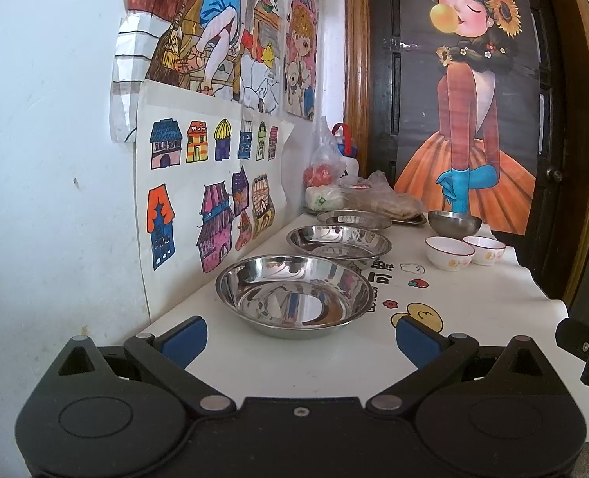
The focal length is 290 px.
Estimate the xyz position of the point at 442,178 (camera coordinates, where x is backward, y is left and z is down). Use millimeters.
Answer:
(-990, -556, -235)

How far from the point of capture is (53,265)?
0.520 feet

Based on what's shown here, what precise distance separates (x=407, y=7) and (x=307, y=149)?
0.786 metres

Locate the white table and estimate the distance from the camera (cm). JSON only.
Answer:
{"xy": [474, 291], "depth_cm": 35.6}

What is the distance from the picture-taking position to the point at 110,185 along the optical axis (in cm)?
20.4

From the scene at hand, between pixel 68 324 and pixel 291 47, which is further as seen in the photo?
pixel 291 47

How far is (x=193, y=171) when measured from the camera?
0.311 meters

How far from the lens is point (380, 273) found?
16.22 inches

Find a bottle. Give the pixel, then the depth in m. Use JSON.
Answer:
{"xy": [347, 154], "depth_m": 0.764}

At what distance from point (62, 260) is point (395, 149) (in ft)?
3.498

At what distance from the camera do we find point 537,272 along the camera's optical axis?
3.116 feet

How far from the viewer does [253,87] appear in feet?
1.356

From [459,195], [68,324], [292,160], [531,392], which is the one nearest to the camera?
[531,392]

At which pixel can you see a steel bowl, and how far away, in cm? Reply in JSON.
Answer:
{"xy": [454, 222], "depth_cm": 53.8}

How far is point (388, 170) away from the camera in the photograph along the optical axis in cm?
104.6

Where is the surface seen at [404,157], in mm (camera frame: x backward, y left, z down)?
(-1011, -410, -307)

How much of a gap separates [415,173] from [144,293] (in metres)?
1.015

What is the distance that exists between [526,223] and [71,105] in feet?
4.461

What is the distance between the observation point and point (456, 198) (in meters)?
0.995
